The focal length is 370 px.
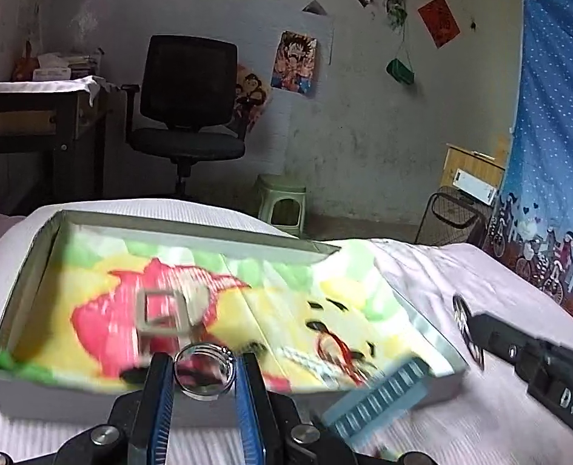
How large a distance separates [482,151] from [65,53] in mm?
3128

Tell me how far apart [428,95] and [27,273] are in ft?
9.210

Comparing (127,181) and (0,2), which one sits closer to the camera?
(0,2)

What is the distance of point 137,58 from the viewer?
1.761 metres

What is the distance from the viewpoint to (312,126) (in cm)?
230.3

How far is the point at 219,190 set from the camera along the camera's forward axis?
2230 millimetres

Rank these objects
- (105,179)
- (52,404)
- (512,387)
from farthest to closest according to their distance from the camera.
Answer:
1. (105,179)
2. (512,387)
3. (52,404)

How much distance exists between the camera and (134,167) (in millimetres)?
1984

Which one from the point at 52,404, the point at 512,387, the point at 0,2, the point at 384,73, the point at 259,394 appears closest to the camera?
the point at 259,394

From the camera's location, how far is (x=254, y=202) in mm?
2051

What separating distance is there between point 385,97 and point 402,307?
2.319m

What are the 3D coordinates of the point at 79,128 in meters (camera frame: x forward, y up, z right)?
(0.901, 0.308, -0.559)

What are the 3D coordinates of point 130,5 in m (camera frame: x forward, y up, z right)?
(1.633, 1.266, -0.760)

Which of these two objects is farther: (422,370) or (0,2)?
(0,2)

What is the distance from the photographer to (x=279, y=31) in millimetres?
1998

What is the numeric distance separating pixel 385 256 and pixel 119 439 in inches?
24.61

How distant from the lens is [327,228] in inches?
93.95

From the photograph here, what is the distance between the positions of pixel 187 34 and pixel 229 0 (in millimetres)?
326

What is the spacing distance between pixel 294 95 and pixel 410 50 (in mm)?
963

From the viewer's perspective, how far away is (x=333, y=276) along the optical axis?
45.3 centimetres

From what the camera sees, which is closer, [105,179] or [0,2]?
[0,2]

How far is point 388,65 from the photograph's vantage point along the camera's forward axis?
2.311 m

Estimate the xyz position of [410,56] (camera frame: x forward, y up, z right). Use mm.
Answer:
(2335, 1229, 924)
